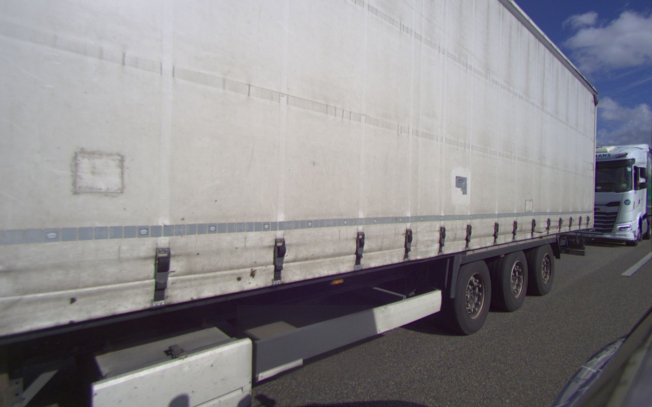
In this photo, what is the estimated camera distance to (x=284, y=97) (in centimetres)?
191

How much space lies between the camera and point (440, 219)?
3.32m

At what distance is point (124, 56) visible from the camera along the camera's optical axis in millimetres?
1459

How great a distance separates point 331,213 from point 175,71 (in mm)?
1201

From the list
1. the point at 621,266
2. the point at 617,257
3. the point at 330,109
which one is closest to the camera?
the point at 330,109

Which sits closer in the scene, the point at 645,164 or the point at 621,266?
the point at 621,266

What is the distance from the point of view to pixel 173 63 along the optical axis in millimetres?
1631

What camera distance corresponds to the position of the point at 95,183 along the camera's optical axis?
1.44 metres

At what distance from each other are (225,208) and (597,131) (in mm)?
8798

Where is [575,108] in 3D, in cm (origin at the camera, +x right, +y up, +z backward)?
(470, 162, -624)

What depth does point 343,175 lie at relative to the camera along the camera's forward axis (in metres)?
2.39

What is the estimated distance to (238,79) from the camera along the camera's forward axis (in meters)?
1.87

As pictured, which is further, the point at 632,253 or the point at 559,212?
the point at 632,253

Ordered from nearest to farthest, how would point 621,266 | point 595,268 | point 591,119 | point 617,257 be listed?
1. point 591,119
2. point 595,268
3. point 621,266
4. point 617,257

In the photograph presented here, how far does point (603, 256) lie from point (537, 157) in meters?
7.29

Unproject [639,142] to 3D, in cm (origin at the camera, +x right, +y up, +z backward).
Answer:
(1250, 217, -1326)

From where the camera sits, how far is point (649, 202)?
13.6 metres

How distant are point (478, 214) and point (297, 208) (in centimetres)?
265

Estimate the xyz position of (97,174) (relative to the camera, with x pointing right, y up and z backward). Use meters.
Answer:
(-0.95, 0.10, -1.44)

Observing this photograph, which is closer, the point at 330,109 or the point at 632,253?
the point at 330,109

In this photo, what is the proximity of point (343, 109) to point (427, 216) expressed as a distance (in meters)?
1.30

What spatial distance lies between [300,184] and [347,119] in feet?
2.13

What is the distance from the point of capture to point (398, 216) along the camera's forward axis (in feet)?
8.92
